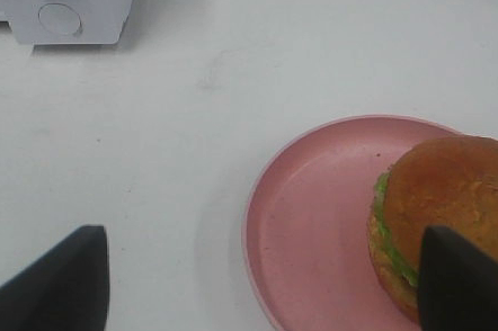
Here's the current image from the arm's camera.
### Of right or left, which half of the picture lacks the round button @ (x=59, y=18)?
right

### Starting a slow downward pan at the top of the picture, which would a viewer see before the other: the round button @ (x=59, y=18) or the burger @ (x=474, y=185)?
the round button

### If I tell you to grab whichever is farther left in the image, which do you take, the round button @ (x=59, y=18) or the burger @ (x=474, y=185)?
the round button

### Which wording, closer to or farther from, turns 'the round button @ (x=59, y=18) is ___ the lens than the burger @ (x=474, y=185)' into an incorrect statement?
closer to

### Is the burger @ (x=474, y=185)'s pixel x-coordinate less than half the image width?
no

